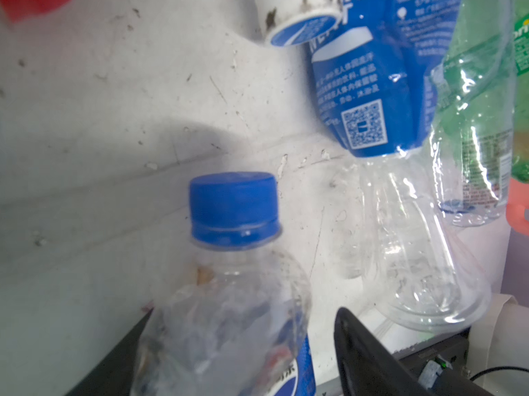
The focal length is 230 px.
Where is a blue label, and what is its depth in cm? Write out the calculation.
Location: (300, 32)
Edge pixels: (270, 42), (336, 20)
Size in the image = √((336 − 270)² + (42 − 20)²) = 70 px
True size ≈ 2.5 cm
Distance = focal length × true size / size in the image = 230 × 2.5 / 70 = 8.2 cm
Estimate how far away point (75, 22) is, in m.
0.07
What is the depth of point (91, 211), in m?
0.08
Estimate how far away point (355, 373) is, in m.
0.08
